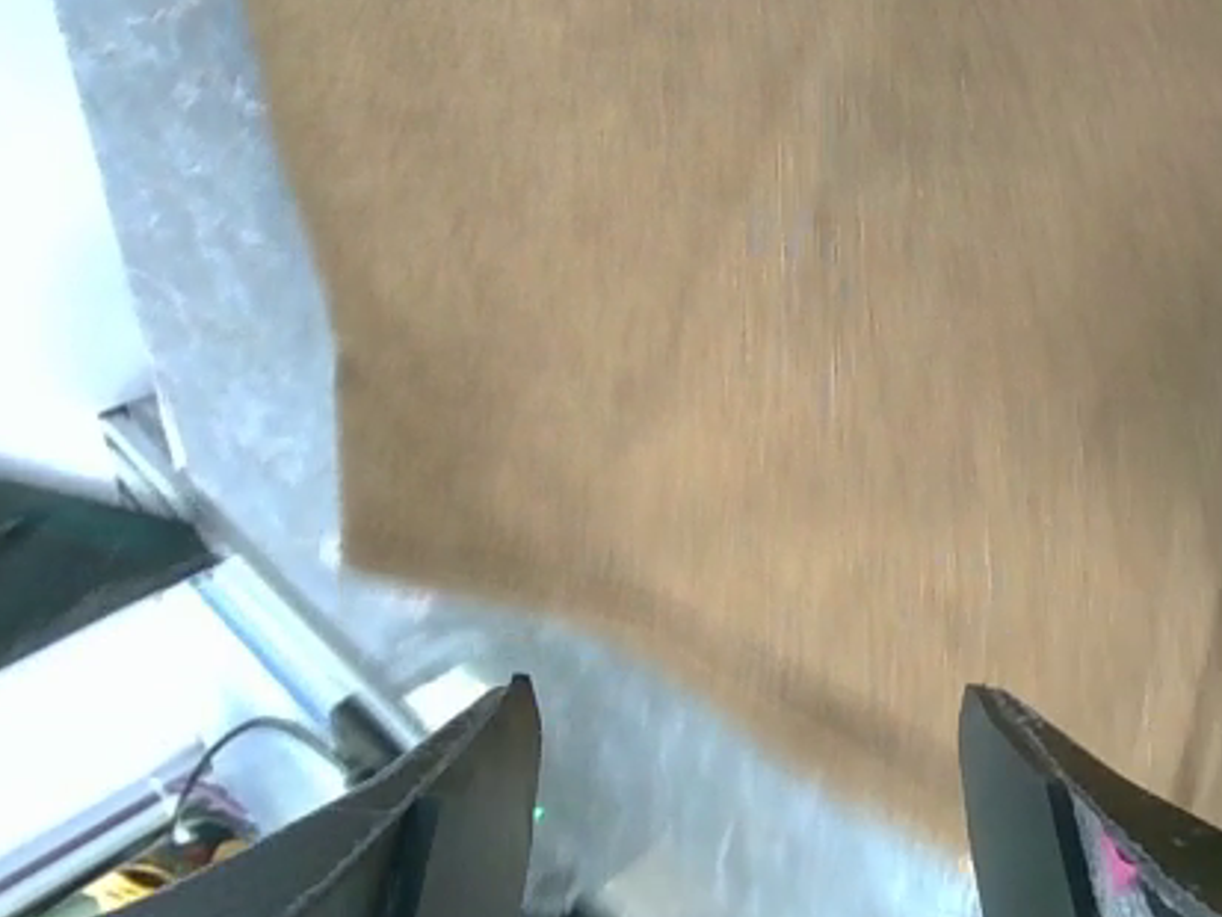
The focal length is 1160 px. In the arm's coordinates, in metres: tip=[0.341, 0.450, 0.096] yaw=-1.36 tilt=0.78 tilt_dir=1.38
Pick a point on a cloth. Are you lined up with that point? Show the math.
Cloth: at (844, 229)
Going straight down, the gripper lands at: (1044, 490)
Error right in the image ≈ -0.041 m
Error up in the image ≈ 0.035 m
Image right, in the arm's axes = (cos(yaw), sin(yaw)) = (cos(-1.36), sin(-1.36)) = (0.209, -0.978)
Image up, in the arm's axes = (-sin(yaw), cos(yaw)) = (0.978, 0.209)
Move = error right × image right + error up × image up = -0.041 × (0.209, -0.978) + 0.035 × (0.978, 0.209) = (0.026, 0.047) m
Goal = tip + move = (0.341, 0.450) + (0.026, 0.047) = (0.367, 0.497) m
Length of the move = √(0.026² + 0.047²) = 0.054 m
Lined up (within 0.02 m)? 0.054 ≥ 0.02, so no
